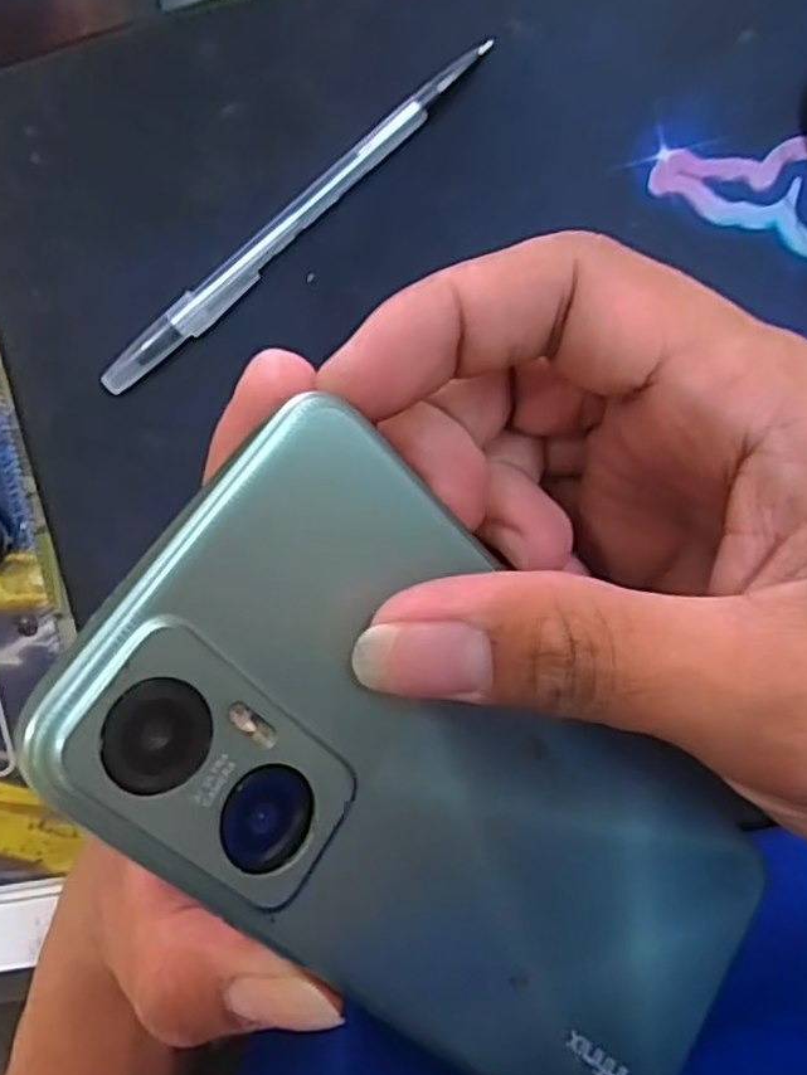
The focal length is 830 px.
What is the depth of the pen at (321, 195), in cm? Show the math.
Edges: (107, 392), (492, 44)
Real size across the line of sight ≈ 16.2 cm
Size in pixels = √((492 - 107)² + (392 - 44)²) = 519 px
Distance = focal length · real size / size in pixels = 830 · 16.2 / 519 = 25.9 cm
